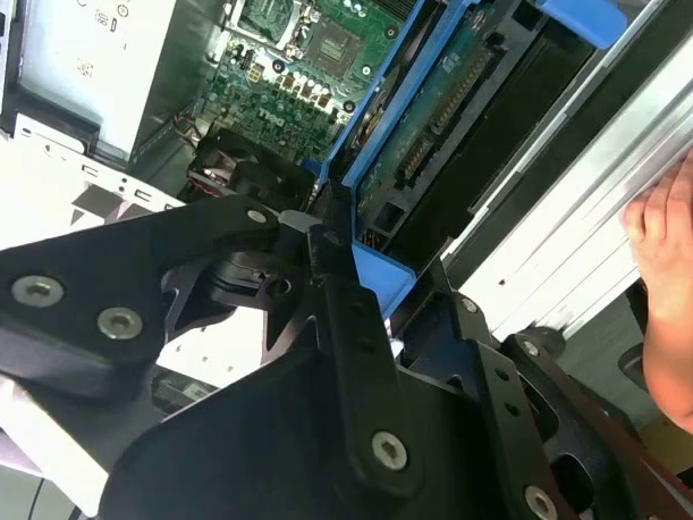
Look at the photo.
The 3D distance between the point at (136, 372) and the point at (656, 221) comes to 53.8 centimetres.
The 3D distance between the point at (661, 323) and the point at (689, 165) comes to 20.3 centimetres.
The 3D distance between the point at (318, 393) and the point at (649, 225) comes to 51.7 centimetres.
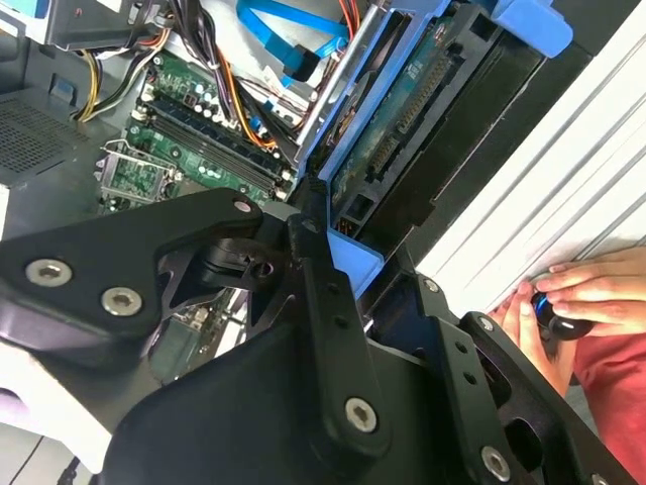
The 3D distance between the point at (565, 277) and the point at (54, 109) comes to 53.5 centimetres.
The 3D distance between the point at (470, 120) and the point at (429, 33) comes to 2.9 centimetres.
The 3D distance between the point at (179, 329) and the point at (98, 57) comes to 27.8 centimetres.
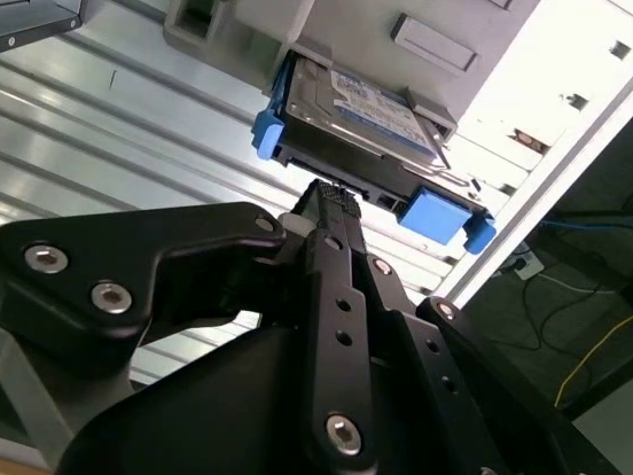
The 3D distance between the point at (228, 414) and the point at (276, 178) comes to 31.6 centimetres.
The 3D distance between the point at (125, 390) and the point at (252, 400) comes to 2.0 centimetres.
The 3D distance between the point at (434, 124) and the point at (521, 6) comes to 9.2 centimetres.
